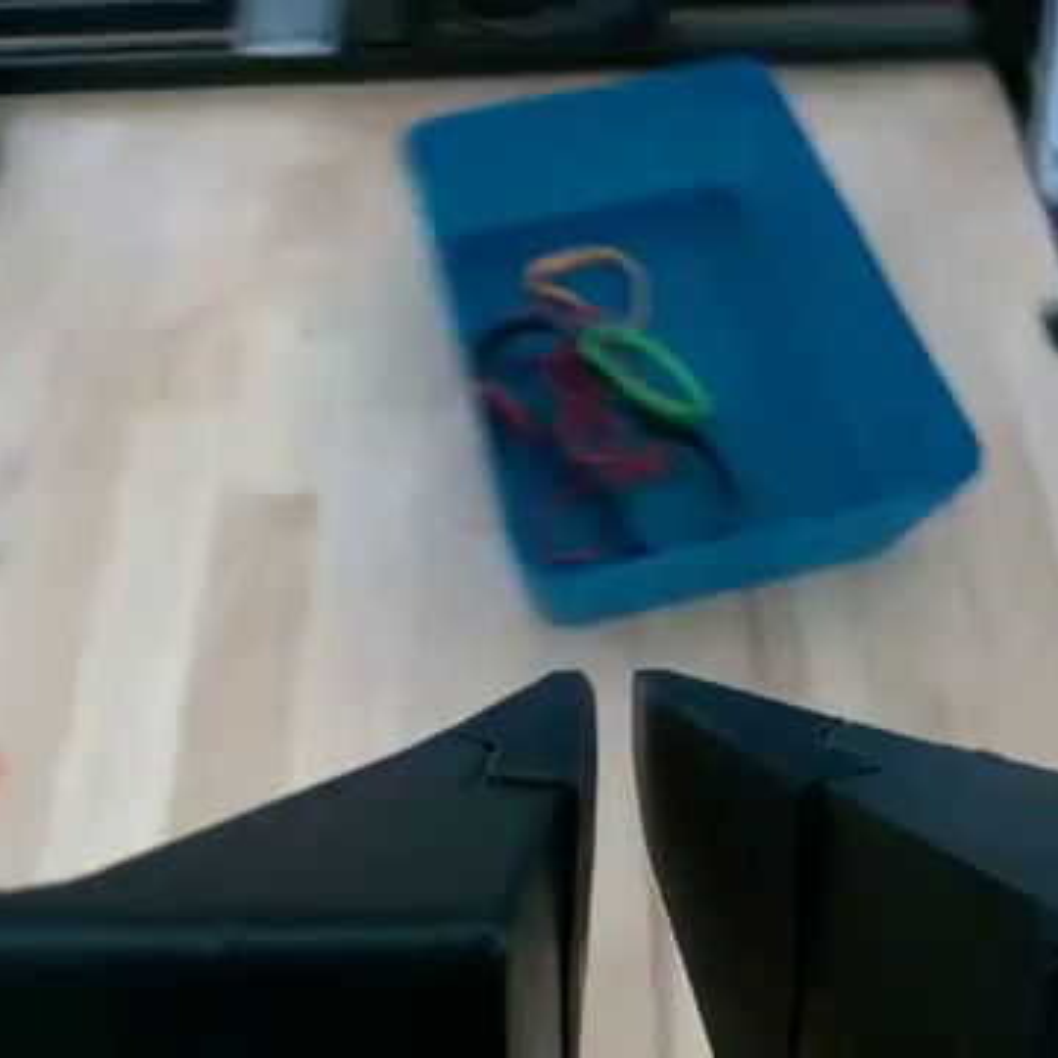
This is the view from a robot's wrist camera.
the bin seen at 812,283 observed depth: 47.4 centimetres
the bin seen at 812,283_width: 19.1 centimetres
